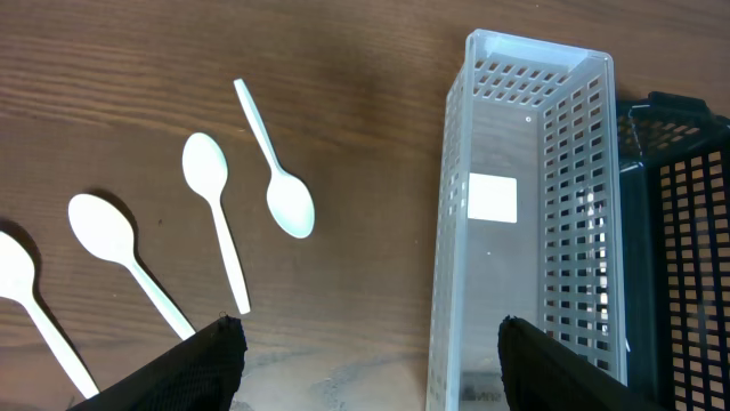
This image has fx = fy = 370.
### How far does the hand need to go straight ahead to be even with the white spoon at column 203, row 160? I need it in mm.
about 248 mm

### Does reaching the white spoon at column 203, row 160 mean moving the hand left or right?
left

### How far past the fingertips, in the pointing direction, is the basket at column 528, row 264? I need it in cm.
about 23 cm

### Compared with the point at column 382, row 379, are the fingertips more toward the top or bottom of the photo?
top

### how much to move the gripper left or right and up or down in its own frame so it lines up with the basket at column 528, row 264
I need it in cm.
right by 16 cm, then down by 14 cm

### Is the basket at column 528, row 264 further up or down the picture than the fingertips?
up

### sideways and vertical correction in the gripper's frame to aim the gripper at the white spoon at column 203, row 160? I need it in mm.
left by 149 mm, then down by 38 mm

